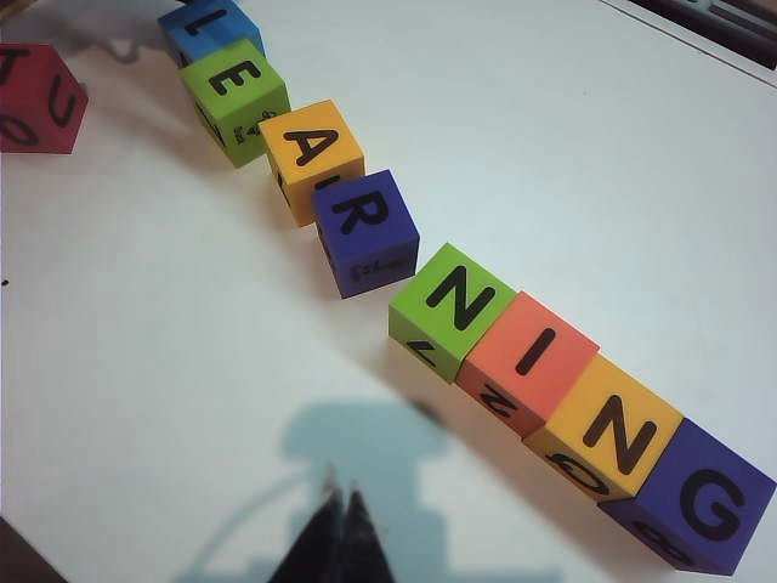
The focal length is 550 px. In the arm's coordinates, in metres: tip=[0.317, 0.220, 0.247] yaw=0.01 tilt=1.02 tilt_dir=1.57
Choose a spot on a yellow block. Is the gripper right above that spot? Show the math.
Yellow block: at (611, 428)
Spot straight below the gripper: (368, 550)
Offset right in the picture ≈ 0.118 m
Offset up in the picture ≈ 0.056 m
Picture right, in the arm's axes = (cos(yaw), sin(yaw)) = (cos(0.01), sin(0.01)) = (1.000, 0.010)
Picture up, in the arm's axes = (-sin(yaw), cos(yaw)) = (-0.010, 1.000)
Move = offset right × picture right + offset up × picture up = 0.118 × (1.000, 0.010) + 0.056 × (-0.010, 1.000) = (0.117, 0.057) m
New position = tip + move = (0.317, 0.220) + (0.117, 0.057) = (0.434, 0.277) m
Distance to move = √(0.117² + 0.057²) = 0.130 m
Lined up (within 0.02 m)? 0.130 ≥ 0.02, so no
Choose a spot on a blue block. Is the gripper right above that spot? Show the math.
Blue block: at (368, 231)
Spot straight below the gripper: (368, 550)
Offset right in the picture ≈ -0.007 m
Offset up in the picture ≈ 0.162 m
Picture right, in the arm's axes = (cos(yaw), sin(yaw)) = (cos(0.01), sin(0.01)) = (1.000, 0.010)
Picture up, in the arm's axes = (-sin(yaw), cos(yaw)) = (-0.010, 1.000)
Move = offset right × picture right + offset up × picture up = -0.007 × (1.000, 0.010) + 0.162 × (-0.010, 1.000) = (-0.009, 0.162) m
New position = tip + move = (0.317, 0.220) + (-0.009, 0.162) = (0.308, 0.382) m
Distance to move = √((-0.009)² + 0.162²) = 0.162 m
Lined up (within 0.02 m)? 0.162 ≥ 0.02, so no
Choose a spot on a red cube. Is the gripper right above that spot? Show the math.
Red cube: at (41, 96)
Spot straight below the gripper: (368, 550)
Offset right in the picture ≈ -0.223 m
Offset up in the picture ≈ 0.259 m
Picture right, in the arm's axes = (cos(yaw), sin(yaw)) = (cos(0.01), sin(0.01)) = (1.000, 0.010)
Picture up, in the arm's axes = (-sin(yaw), cos(yaw)) = (-0.010, 1.000)
Move = offset right × picture right + offset up × picture up = -0.223 × (1.000, 0.010) + 0.259 × (-0.010, 1.000) = (-0.226, 0.257) m
New position = tip + move = (0.317, 0.220) + (-0.226, 0.257) = (0.091, 0.477) m
Distance to move = √((-0.226)² + 0.257²) = 0.342 m
Lined up (within 0.02 m)? 0.342 ≥ 0.02, so no
